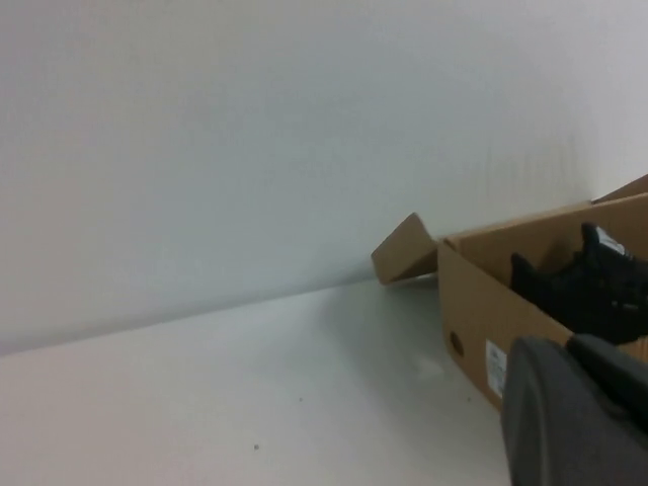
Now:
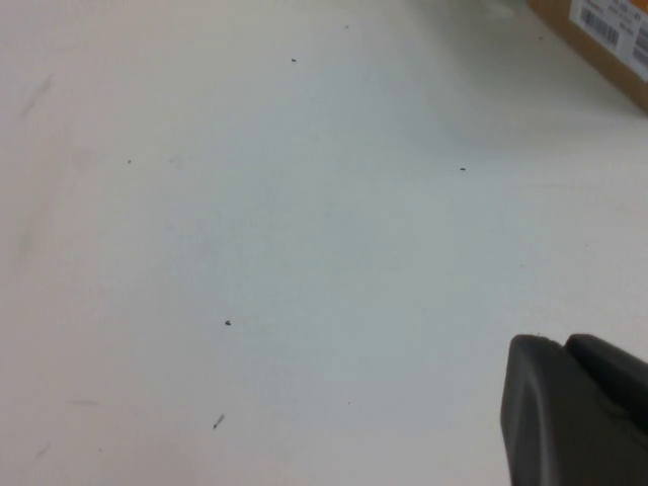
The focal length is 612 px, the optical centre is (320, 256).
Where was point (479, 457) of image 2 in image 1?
out of view
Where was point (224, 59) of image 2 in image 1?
[191, 454]
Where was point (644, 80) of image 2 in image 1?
hidden
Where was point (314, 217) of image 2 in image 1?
out of view
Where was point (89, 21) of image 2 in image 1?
[64, 418]
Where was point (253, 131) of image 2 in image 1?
out of view
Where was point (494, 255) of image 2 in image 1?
out of view
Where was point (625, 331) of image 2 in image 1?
out of view
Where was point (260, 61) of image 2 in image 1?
[225, 453]
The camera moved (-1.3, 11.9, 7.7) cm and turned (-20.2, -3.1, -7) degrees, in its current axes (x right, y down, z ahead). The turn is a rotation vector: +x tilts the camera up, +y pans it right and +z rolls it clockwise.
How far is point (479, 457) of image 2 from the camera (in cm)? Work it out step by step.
In image 1: out of view, so can't triangulate
Depth by eye: about 23.8 cm
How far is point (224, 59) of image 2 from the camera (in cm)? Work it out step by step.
In image 1: (191, 454)
Lens distortion: small
Corrected for the turn = (191, 454) rotated by (20.2, 3.1, 7) degrees = (221, 217)
Parallax in y = 217 - 59 = 158 px
Pixels from centre = 217 - 256 = -39 px
Depth = (focal length * move down - pixels from centre * move ahead) / parallax = (612 * 11.9 - (-39) * 7.7) / 158 = (7282.8 - (-300.3)) / 158 = 7583.1 / 158 = 48.0 cm
